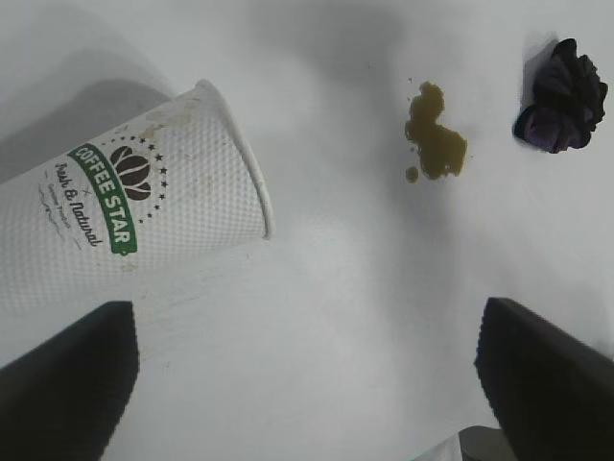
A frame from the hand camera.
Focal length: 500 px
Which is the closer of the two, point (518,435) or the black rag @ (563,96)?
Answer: point (518,435)
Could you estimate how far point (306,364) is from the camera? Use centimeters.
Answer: approximately 34.9 centimeters
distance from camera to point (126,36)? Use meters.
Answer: approximately 0.262 meters
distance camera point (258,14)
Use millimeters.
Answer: approximately 278 millimeters
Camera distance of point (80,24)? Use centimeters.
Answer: approximately 25.5 centimeters
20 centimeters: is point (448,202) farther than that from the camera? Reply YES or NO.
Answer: YES
